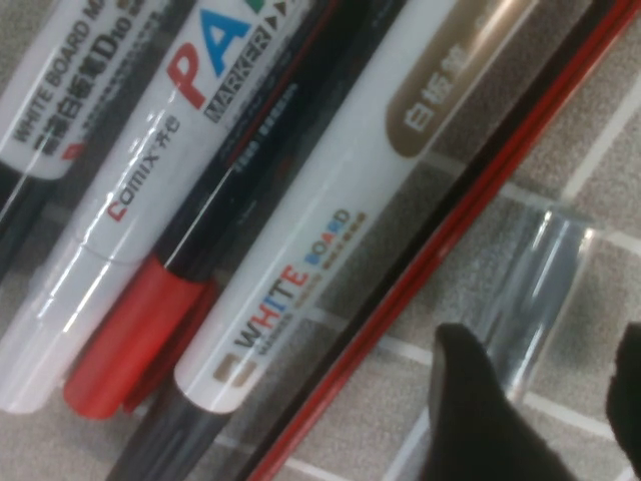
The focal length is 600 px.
distance from the spot at pixel x=611, y=315 to the pen seen at x=540, y=291: 1.7 centimeters.
distance from the spot at pixel x=387, y=126 to the spot at pixel x=248, y=236: 3.5 centimeters.
distance from the spot at pixel x=626, y=115 to the spot at pixel x=23, y=398: 12.7 centimeters.
distance from the spot at pixel x=451, y=226 to the spot at pixel x=24, y=194: 7.6 centimeters.
the pen seen at x=540, y=291 depth from viewpoint: 12.0 centimeters.
the spot at pixel x=451, y=226 z-depth: 11.2 centimeters.
camera depth of the spot at pixel x=23, y=398: 12.3 centimeters.
the spot at pixel x=387, y=126 depth value: 9.6 centimeters.
